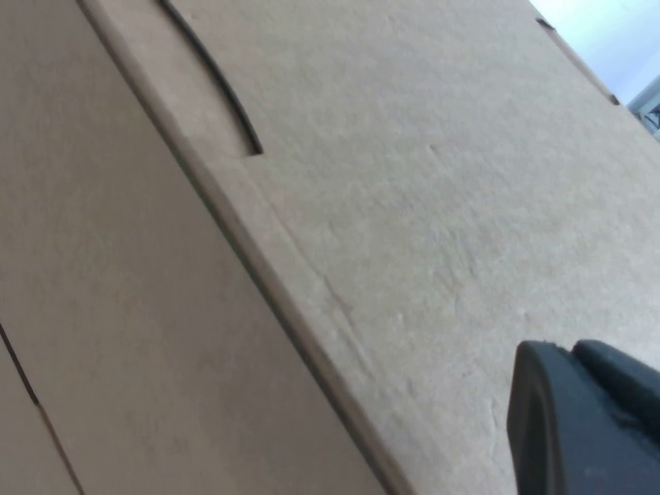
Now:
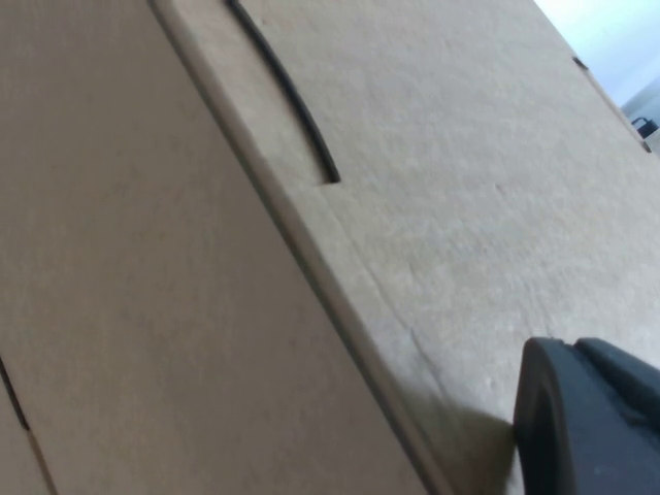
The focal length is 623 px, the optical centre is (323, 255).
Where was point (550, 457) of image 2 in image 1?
on the gripper
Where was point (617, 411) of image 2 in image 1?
on the gripper
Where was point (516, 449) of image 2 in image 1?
on the gripper
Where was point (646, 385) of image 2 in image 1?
on the gripper
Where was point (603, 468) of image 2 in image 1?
on the gripper
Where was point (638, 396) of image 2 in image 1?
on the gripper
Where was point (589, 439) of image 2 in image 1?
on the gripper
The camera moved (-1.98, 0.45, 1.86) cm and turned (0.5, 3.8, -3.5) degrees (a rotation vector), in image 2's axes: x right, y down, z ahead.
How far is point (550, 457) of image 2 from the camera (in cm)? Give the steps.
In image 1: it moves with the camera, so can't triangulate
Estimated depth ~ 7.9 cm
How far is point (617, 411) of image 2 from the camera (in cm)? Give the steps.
In image 1: it moves with the camera, so can't triangulate
Estimated depth ~ 8.9 cm
